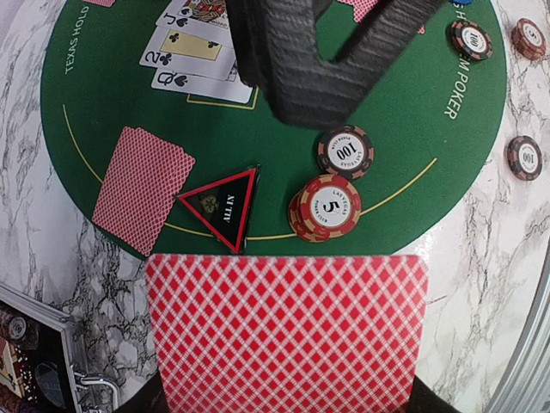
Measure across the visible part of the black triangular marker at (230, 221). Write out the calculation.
Actual span: about 5.2 cm
Edge pixels: (216, 182), (242, 251)
Apparent span = sqrt((242 - 216)^2 + (251 - 182)^2) = 74 px
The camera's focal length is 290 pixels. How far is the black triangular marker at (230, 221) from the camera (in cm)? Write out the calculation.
Depth = focal length * actual span / apparent span = 290 * 5.2 / 74 = 20.4 cm
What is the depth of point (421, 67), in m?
0.197
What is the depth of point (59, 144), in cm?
22.1
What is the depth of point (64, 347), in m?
0.194
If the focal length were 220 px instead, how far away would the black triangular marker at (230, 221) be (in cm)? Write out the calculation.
Depth = focal length * actual span / apparent span = 220 * 5.2 / 74 = 15.5 cm
